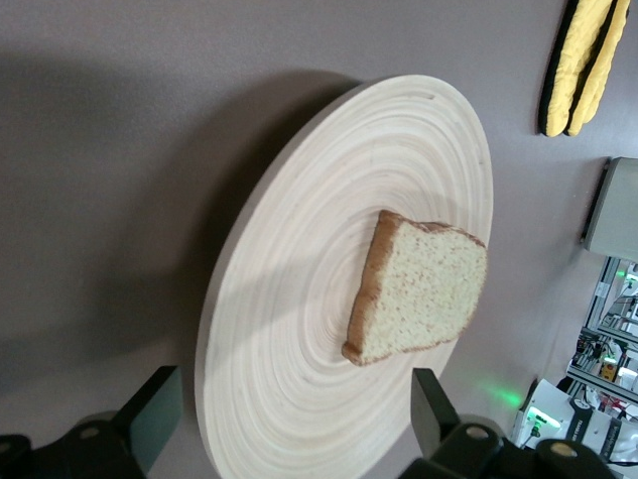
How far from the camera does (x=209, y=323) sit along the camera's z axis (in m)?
0.168

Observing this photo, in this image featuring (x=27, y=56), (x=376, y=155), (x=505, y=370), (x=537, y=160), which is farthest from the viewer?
(x=505, y=370)

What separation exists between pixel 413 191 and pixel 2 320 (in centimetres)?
25.6

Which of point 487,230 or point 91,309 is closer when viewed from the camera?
point 91,309

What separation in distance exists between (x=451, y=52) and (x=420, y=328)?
23.3 cm

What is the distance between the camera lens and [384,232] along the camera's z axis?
0.284 metres

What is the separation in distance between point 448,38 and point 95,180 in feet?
0.943

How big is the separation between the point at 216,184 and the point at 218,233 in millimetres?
27

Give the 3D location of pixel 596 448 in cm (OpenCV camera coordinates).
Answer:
(69.8, 52.6, 96.9)

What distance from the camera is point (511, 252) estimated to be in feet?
1.947

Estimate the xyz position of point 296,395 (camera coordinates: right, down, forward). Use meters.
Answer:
(-0.015, 0.108, 0.268)

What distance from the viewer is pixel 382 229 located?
28.5 cm

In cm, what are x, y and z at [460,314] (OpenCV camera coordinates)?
(13.0, 6.9, 35.9)

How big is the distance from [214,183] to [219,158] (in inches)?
0.49

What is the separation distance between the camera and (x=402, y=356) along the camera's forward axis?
0.354 m

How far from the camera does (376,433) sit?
343mm

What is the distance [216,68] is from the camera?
0.183 metres

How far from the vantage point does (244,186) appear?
8.43 inches

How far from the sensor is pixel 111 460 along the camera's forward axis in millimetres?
92

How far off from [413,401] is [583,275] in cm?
132.8

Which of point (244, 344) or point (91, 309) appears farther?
point (244, 344)

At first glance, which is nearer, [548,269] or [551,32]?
[551,32]

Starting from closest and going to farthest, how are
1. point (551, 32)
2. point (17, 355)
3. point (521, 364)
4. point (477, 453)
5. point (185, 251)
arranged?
1. point (477, 453)
2. point (17, 355)
3. point (185, 251)
4. point (551, 32)
5. point (521, 364)
